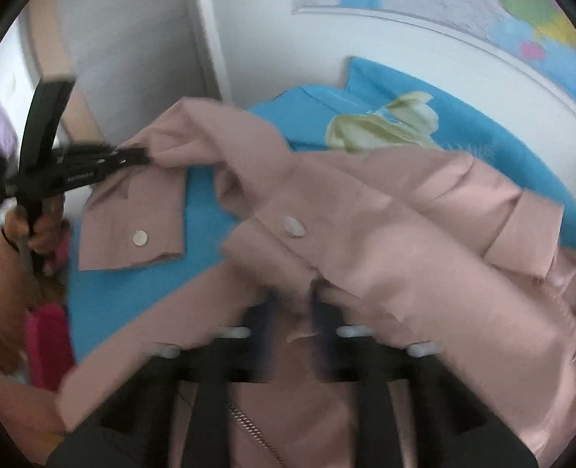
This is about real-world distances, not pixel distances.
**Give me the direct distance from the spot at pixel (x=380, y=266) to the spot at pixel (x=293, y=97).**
Taking depth into account, the spot at pixel (x=380, y=266) and the spot at pixel (x=293, y=97) are 32.3 centimeters apart.

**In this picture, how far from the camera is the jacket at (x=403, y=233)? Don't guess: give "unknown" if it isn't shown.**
The estimated depth of the jacket at (x=403, y=233) from the camera is 10.9 centimeters.

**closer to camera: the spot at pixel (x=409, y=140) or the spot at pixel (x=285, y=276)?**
Depth-wise, of the spot at pixel (x=409, y=140) and the spot at pixel (x=285, y=276), the nearer is the spot at pixel (x=285, y=276).

